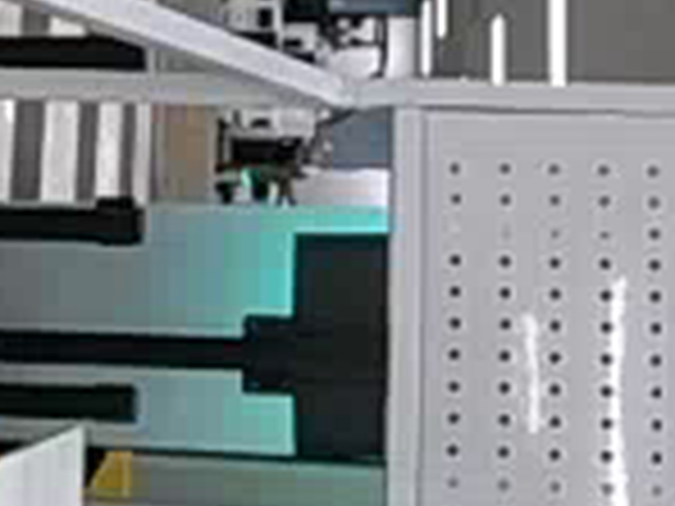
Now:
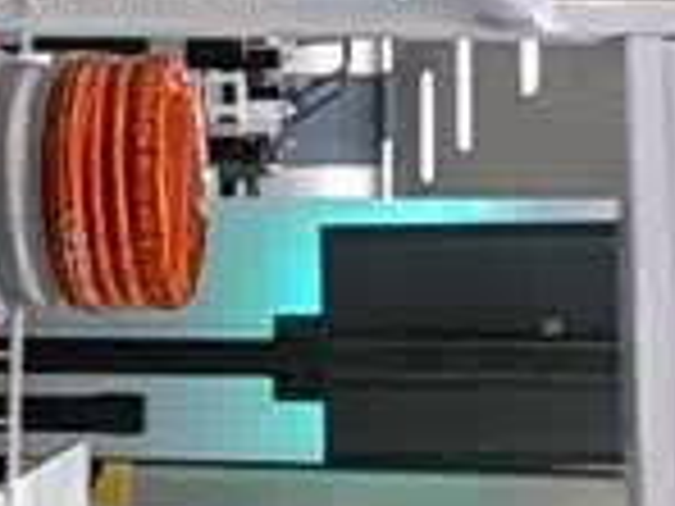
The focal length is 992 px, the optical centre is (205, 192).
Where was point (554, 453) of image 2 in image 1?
hidden
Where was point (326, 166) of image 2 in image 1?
[360, 169]
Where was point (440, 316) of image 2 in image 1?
hidden
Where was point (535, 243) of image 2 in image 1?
hidden
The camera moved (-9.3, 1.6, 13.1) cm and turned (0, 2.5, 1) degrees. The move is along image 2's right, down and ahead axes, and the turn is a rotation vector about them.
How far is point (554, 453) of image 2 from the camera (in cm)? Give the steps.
Match in image 1: hidden, so can't triangulate
Depth: about 129.7 cm
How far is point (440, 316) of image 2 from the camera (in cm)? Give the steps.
Match in image 1: hidden, so can't triangulate
Depth: about 132.2 cm
